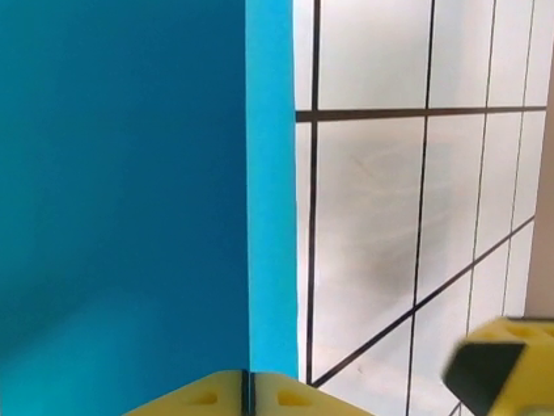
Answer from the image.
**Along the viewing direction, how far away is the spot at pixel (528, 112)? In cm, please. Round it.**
43 centimeters.

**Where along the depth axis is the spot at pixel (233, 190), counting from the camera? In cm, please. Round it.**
15 centimeters.

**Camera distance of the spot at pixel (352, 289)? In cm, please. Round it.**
21 centimeters.

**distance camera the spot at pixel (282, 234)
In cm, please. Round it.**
16 centimeters.

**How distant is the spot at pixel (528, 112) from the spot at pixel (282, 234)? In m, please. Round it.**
0.35 meters.

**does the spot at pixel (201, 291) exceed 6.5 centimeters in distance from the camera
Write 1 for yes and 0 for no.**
1

